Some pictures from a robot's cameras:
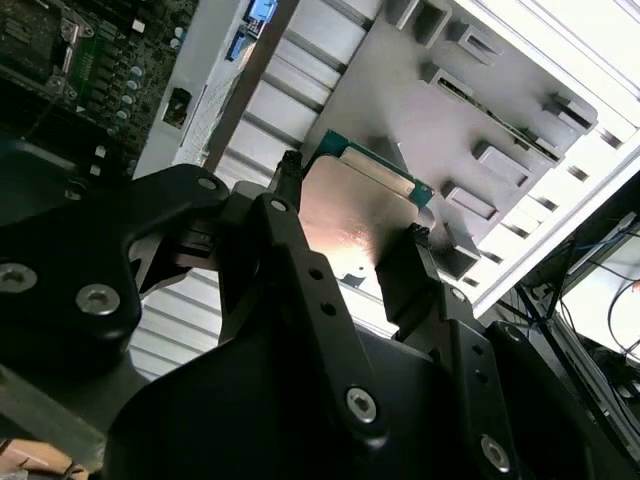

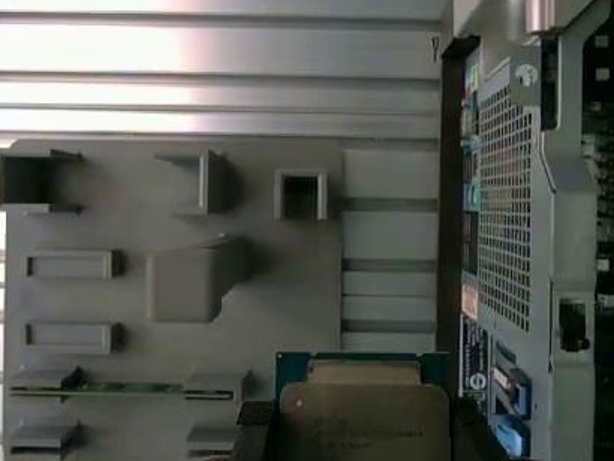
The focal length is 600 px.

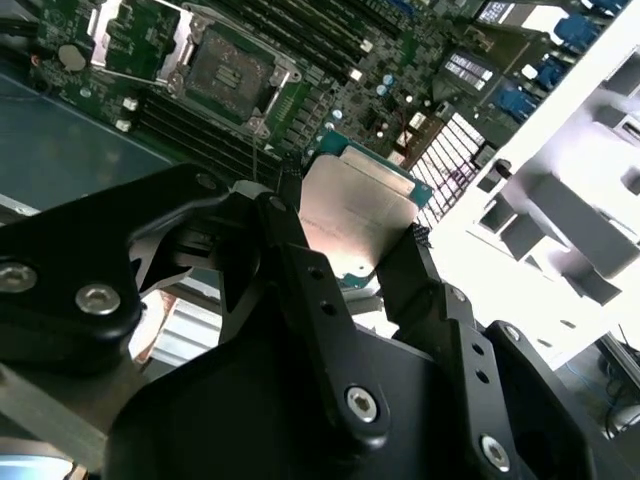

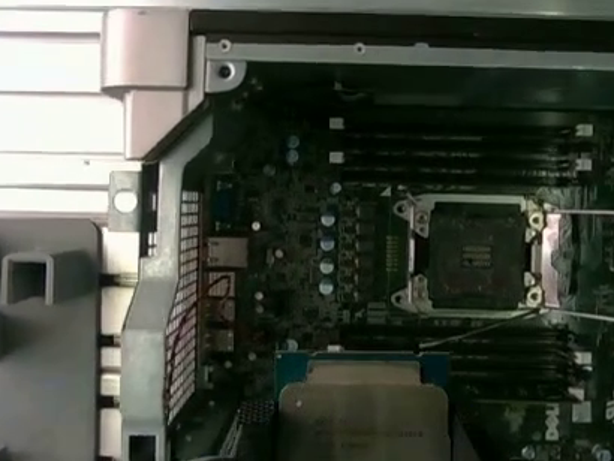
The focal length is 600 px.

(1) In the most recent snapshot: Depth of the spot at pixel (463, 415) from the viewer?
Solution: Looks like 5.8 inches.
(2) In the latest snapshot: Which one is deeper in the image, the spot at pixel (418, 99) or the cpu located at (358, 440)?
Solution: It's the spot at pixel (418, 99).
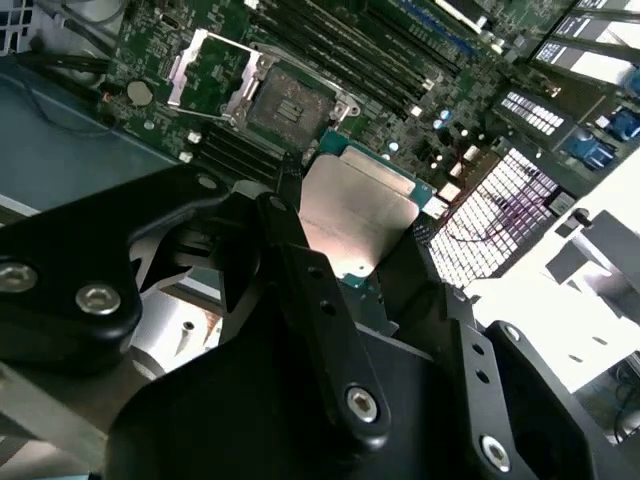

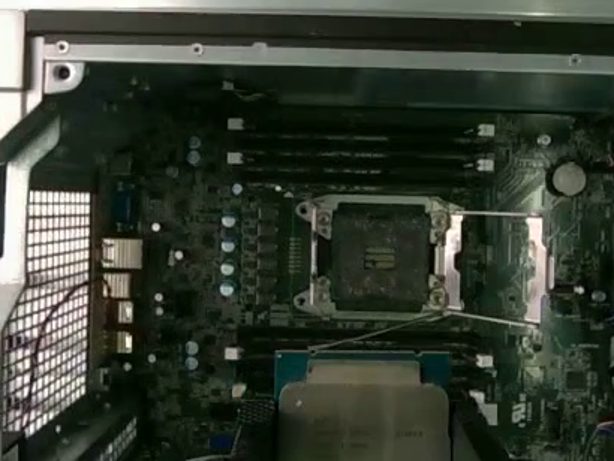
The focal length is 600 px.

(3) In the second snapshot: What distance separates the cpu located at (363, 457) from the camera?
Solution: 5.9 inches from the camera.
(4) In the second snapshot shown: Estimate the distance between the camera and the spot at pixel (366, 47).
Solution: 15.1 inches.
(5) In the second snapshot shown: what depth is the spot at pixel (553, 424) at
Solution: Looks like 8.6 inches.
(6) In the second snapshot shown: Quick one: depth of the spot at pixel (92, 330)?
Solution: It's about 15.0 inches away.
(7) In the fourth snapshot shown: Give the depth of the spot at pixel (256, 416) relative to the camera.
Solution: It's roughly 5.7 inches from the lens.
